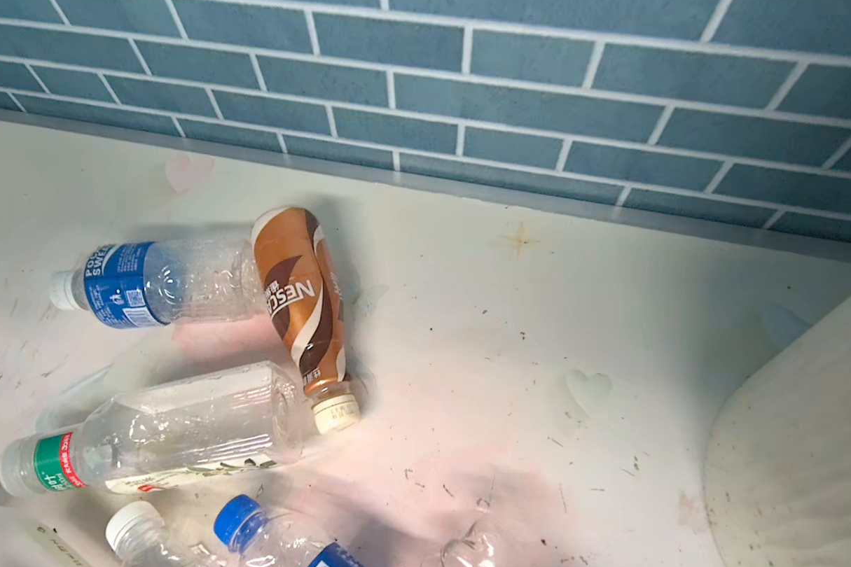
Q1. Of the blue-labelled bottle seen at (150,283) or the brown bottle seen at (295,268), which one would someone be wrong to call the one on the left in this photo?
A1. the brown bottle

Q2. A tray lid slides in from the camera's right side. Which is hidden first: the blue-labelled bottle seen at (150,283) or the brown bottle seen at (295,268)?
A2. the brown bottle

